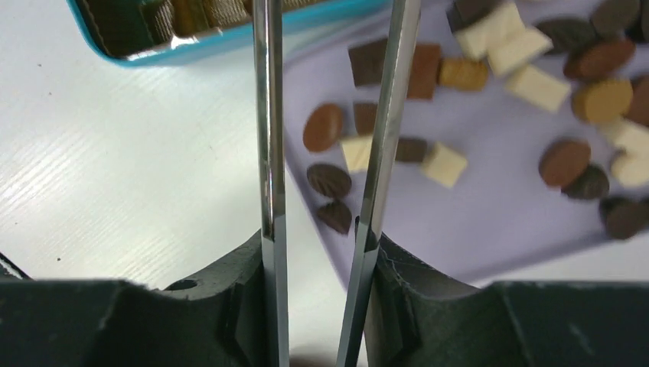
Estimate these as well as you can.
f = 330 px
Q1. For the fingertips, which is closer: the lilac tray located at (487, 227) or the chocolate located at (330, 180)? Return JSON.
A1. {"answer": "chocolate"}

